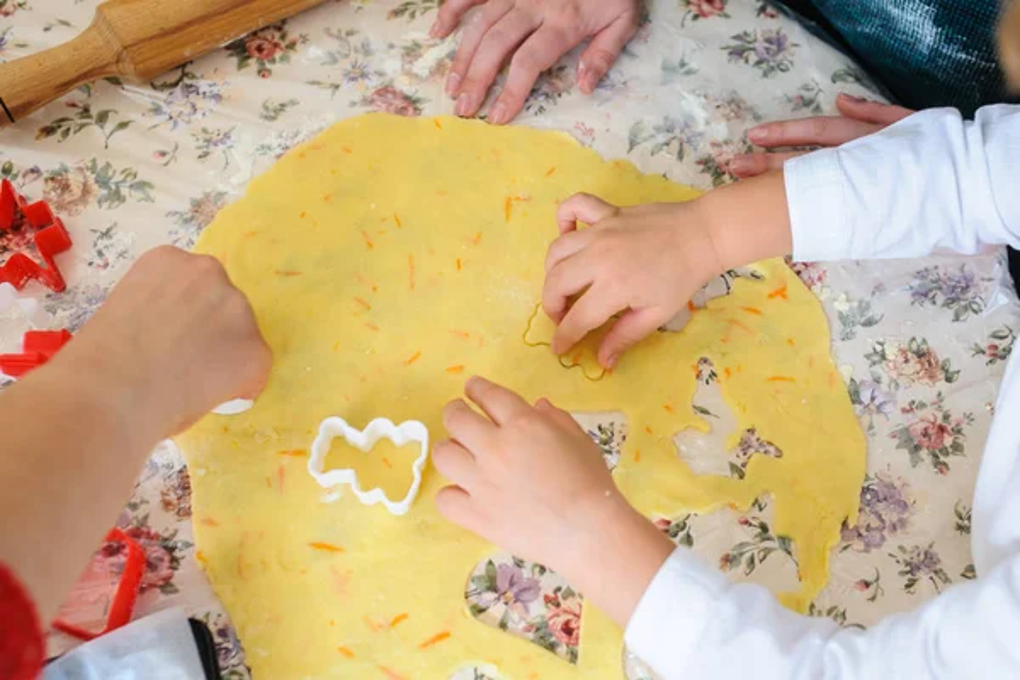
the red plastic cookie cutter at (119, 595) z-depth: 0.76 m
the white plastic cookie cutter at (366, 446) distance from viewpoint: 0.81 m
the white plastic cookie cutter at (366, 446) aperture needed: 0.05 m
